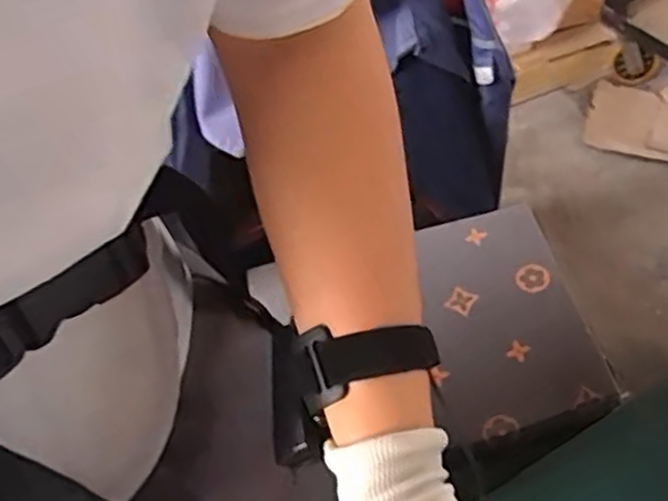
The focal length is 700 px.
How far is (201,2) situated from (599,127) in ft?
5.909

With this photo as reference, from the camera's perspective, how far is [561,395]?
793 millimetres

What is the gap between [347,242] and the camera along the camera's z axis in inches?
12.92

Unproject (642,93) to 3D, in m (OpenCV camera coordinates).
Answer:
(0.894, -0.461, 1.919)

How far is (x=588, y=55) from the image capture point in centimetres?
198.8

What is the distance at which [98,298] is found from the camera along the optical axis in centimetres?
31.7

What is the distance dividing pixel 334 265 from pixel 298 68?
0.293ft

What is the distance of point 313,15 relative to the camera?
319 millimetres

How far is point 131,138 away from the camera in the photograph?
0.273 meters

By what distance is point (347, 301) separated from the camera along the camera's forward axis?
327mm

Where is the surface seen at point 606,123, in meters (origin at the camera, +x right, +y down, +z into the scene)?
(0.770, -0.364, 1.887)

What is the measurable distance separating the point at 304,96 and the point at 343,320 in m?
0.102

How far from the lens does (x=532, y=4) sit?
175.1cm

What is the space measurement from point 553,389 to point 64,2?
70.9 centimetres

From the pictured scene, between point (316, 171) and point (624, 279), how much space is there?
1367mm

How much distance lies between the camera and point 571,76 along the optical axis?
2002 millimetres

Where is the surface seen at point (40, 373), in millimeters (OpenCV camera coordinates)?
(-106, 49, 308)
